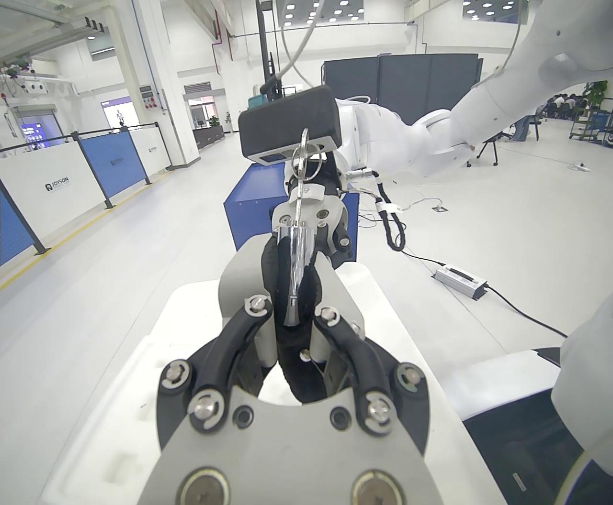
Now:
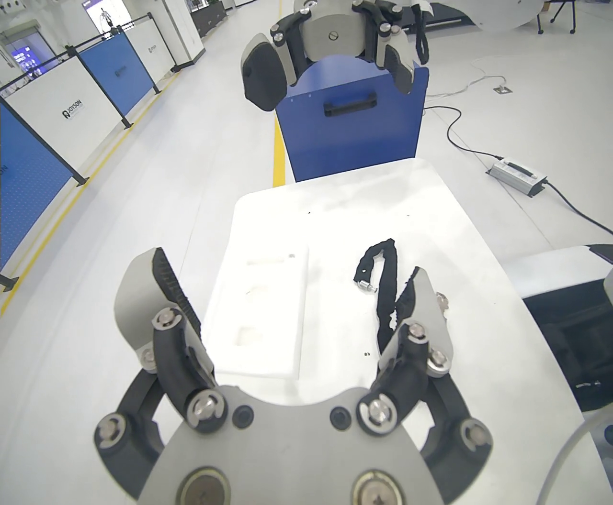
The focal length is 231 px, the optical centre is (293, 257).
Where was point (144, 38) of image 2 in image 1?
[147, 139]
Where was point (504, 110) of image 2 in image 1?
[442, 225]
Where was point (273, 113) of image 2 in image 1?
hidden
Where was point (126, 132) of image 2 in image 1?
[105, 211]
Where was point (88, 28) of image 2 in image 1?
[101, 122]
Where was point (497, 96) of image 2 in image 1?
[435, 213]
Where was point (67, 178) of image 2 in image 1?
[28, 245]
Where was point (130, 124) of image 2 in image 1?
[112, 206]
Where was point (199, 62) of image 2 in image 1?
[193, 167]
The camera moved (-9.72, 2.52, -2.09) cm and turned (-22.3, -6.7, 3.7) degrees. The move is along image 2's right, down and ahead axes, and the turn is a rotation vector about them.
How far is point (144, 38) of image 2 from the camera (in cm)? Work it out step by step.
Same point in image 1: (147, 139)
Lens distortion: too large to triangulate
Depth ≈ 401.5 cm
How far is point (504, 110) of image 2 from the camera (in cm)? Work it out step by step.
Same point in image 1: (442, 225)
Lens distortion: too large to triangulate
Depth ≈ 166.9 cm
